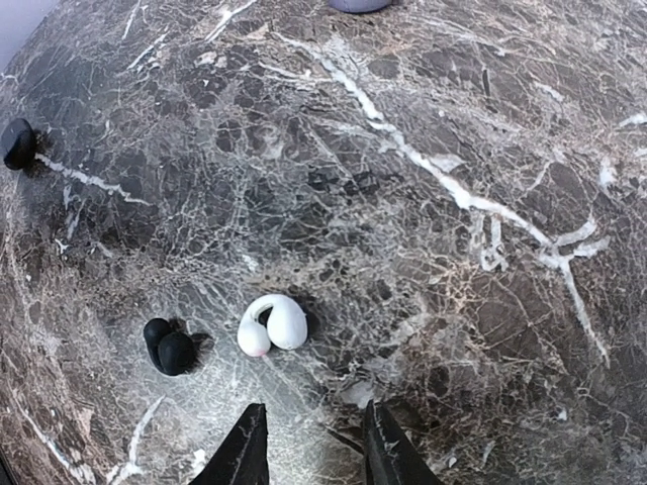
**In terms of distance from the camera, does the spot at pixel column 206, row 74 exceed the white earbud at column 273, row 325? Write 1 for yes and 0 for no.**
1

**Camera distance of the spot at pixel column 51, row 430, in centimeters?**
~15.1 centimeters.

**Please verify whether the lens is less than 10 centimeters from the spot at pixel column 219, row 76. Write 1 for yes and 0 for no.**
0

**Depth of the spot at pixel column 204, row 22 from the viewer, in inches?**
~7.9 inches.

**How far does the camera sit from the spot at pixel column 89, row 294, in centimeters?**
~16.4 centimeters.

